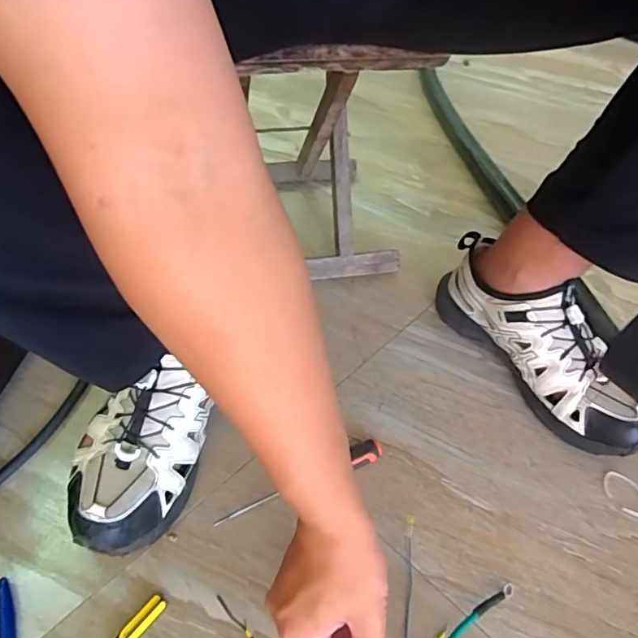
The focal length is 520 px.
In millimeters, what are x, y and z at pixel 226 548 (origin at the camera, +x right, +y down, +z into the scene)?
(-82, 203, 446)

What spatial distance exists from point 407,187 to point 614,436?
0.499 meters

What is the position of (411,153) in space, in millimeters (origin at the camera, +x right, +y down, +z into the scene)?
(158, -280, 910)

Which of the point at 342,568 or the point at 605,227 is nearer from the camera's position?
the point at 342,568

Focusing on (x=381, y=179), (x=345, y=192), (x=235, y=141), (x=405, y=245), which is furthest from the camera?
(x=381, y=179)

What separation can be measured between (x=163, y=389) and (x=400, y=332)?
29.6cm

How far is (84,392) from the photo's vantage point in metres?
0.544

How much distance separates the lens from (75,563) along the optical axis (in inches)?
17.22

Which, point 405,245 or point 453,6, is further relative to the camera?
point 405,245

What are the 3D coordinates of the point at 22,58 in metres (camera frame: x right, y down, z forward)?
(-0.099, -0.087, 0.181)

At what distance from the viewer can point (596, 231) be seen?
1.493ft

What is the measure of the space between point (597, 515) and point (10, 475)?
556 millimetres

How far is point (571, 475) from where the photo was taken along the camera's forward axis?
50.7cm

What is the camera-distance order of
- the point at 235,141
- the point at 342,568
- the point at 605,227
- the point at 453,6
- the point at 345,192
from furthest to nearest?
1. the point at 345,192
2. the point at 605,227
3. the point at 453,6
4. the point at 342,568
5. the point at 235,141

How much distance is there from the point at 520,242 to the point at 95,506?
0.443 metres

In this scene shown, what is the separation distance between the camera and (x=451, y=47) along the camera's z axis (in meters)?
0.439

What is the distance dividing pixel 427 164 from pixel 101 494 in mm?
721

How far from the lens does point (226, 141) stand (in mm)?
237

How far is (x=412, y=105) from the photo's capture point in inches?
39.99

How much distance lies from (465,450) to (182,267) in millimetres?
385

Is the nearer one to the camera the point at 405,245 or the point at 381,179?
the point at 405,245

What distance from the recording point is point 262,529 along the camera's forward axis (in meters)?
0.457

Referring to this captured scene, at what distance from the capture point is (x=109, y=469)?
0.433 meters
